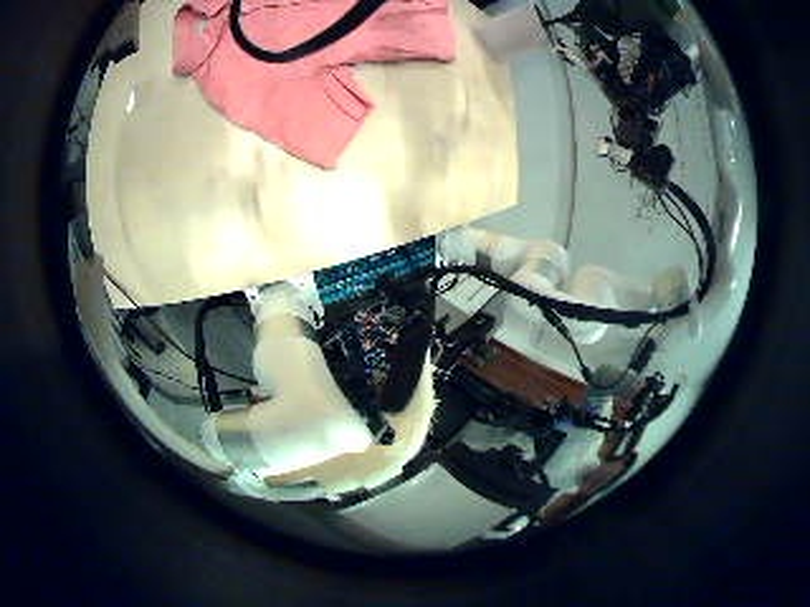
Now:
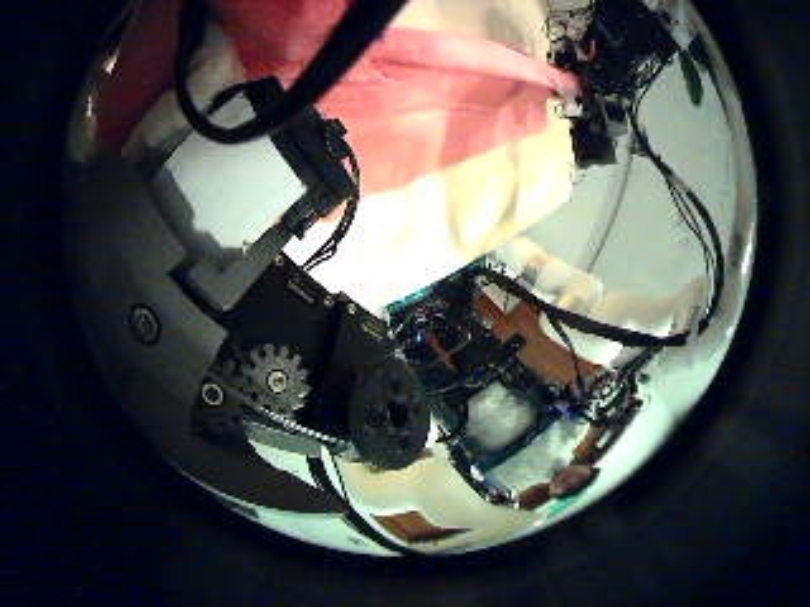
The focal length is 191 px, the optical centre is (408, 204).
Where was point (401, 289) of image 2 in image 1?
[330, 251]
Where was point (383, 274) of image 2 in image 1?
[310, 219]
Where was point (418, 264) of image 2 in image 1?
[351, 219]
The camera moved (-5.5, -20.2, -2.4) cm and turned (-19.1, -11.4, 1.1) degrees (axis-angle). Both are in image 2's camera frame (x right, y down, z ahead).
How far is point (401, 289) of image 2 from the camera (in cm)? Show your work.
Same point in image 1: (330, 251)
Lens distortion: small
Corrected for the turn = (330, 251) rotated by (19.1, 11.4, -1.1) degrees = (373, 186)
Disparity in y = 186 - 289 = -103 px
Pixels from centre = 186 - 204 = -18 px
Depth = (focal length * move down - pixels from centre * move ahead) / disparity = (191 * (-20.2) - (-18) * (-2.4)) / (-103) = (-3858.2 - 43.2) / (-103) = -3901.4 / (-103) = 37.9 cm
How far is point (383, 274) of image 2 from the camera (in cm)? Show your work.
Same point in image 1: (310, 219)
Lens distortion: small
Corrected for the turn = (310, 219) rotated by (19.1, 11.4, -1.1) degrees = (352, 157)
Disparity in y = 157 - 274 = -117 px
Pixels from centre = 157 - 204 = -47 px
Depth = (focal length * move down - pixels from centre * move ahead) / disparity = (191 * (-20.2) - (-47) * (-2.4)) / (-117) = (-3858.2 - 112.8) / (-117) = -3971 / (-117) = 33.9 cm
